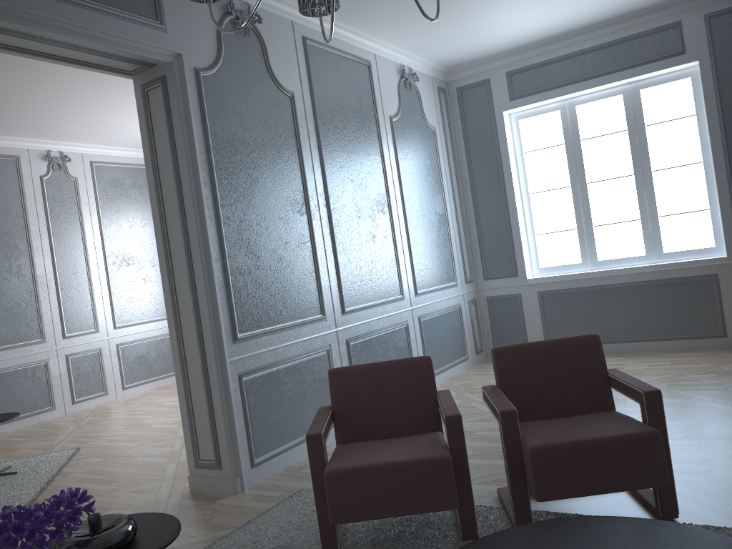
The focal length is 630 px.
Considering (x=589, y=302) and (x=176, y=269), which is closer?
(x=176, y=269)

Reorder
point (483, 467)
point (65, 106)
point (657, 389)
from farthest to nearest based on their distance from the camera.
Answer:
1. point (65, 106)
2. point (483, 467)
3. point (657, 389)

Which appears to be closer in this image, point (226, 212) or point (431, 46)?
point (226, 212)

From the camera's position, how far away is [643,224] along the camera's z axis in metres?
5.39

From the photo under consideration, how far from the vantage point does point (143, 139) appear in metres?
3.33

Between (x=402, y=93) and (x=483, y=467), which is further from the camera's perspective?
(x=402, y=93)

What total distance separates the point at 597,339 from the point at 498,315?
11.0ft

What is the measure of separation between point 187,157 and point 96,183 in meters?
4.23

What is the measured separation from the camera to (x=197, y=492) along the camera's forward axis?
10.8ft

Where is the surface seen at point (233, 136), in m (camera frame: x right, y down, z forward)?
(-0.72, -0.70, 3.46)

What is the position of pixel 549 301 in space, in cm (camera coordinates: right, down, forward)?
(165, 34, 569)

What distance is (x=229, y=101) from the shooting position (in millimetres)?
3475

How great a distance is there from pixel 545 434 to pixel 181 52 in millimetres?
2485

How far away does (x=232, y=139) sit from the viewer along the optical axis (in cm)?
346

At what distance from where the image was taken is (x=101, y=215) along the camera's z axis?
22.6 ft

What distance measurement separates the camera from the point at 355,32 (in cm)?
461

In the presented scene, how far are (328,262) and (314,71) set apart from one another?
4.21 ft

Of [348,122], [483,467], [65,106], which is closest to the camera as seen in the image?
[483,467]

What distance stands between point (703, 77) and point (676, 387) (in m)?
2.51

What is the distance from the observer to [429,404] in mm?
2635

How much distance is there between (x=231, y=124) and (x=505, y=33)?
2.76 m

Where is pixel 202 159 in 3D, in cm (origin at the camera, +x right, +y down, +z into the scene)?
(-84, -53, 325)

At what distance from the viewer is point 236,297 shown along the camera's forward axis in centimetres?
333
